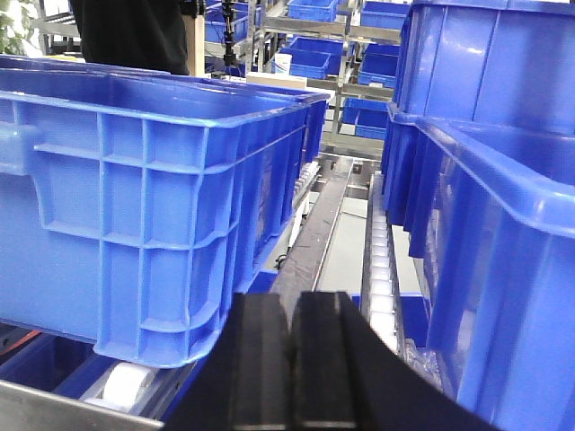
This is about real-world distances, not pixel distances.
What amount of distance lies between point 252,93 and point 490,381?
0.510 meters

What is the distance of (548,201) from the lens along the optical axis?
0.180m

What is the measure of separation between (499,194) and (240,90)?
510 mm

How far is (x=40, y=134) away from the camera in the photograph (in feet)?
0.842

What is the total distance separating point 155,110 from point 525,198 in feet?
1.991

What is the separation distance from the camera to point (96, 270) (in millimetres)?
282

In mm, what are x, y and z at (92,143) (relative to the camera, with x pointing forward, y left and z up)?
(255, 111, 33)

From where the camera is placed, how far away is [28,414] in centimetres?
29.0

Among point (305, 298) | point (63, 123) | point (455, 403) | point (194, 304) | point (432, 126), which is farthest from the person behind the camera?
point (432, 126)

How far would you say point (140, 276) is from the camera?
0.270 m

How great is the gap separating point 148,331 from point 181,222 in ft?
0.262

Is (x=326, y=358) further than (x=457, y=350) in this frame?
No

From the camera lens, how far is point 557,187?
18.8cm

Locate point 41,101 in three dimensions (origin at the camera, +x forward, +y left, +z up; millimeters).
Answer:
(246, 134, 55)

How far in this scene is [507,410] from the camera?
0.719 feet

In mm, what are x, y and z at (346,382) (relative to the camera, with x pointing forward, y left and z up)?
(80, -11, -33)

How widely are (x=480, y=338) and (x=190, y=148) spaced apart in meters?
0.188

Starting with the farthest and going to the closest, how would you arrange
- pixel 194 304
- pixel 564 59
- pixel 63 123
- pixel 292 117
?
pixel 564 59 > pixel 292 117 > pixel 194 304 > pixel 63 123

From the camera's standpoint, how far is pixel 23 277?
11.63 inches

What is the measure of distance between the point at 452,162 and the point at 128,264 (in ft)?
0.808

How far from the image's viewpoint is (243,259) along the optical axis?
0.396m

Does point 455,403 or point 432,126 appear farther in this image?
point 432,126

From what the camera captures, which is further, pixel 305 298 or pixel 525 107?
pixel 525 107
